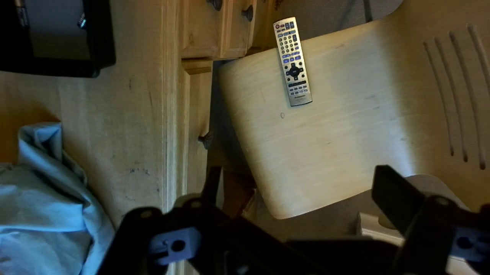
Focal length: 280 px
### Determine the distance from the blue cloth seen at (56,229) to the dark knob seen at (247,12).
Taking depth into account, the blue cloth seen at (56,229) and the dark knob seen at (247,12) are 50.1 centimeters apart.

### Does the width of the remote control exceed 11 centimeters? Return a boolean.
False

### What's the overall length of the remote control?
The longest side of the remote control is approximately 19.3 centimeters.

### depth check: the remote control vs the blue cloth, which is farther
Of the remote control and the blue cloth, the one with the larger depth is the remote control.

